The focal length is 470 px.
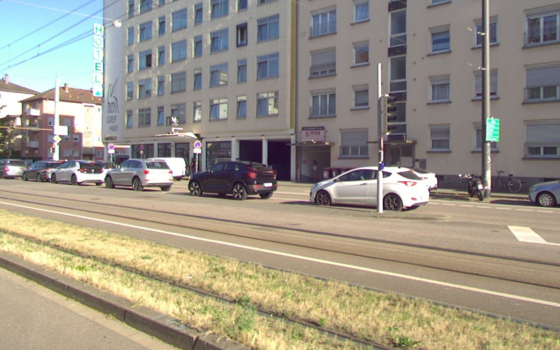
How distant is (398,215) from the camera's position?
45.7 ft

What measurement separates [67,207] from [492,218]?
45.3 ft

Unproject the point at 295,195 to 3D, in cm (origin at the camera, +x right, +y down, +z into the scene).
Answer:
(82, 104, 2547)

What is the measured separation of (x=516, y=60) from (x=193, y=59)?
88.0 ft

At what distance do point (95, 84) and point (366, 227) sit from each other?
1894 inches

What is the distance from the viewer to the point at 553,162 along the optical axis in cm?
2254

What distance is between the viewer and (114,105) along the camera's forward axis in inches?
2023

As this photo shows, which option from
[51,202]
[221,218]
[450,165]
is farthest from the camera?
[450,165]

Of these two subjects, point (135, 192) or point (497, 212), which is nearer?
point (497, 212)

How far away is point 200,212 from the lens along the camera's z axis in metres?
14.5

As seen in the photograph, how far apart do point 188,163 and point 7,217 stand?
1180 inches

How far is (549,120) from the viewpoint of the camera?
22.6 m

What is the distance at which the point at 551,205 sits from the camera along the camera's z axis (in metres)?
18.2

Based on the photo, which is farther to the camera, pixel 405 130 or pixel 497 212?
pixel 405 130

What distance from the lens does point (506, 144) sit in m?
24.0

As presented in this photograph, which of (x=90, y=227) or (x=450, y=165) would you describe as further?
(x=450, y=165)

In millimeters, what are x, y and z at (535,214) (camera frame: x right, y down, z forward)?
(8586, 1292, 15754)

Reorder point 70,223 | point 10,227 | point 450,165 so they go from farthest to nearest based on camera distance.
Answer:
point 450,165 → point 70,223 → point 10,227

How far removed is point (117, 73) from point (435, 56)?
36.2 metres

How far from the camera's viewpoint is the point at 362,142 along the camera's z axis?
98.9 feet

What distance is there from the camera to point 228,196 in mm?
19838

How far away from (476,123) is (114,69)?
131 feet

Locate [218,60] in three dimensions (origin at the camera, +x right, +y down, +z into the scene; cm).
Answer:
(-510, -927, 3881)
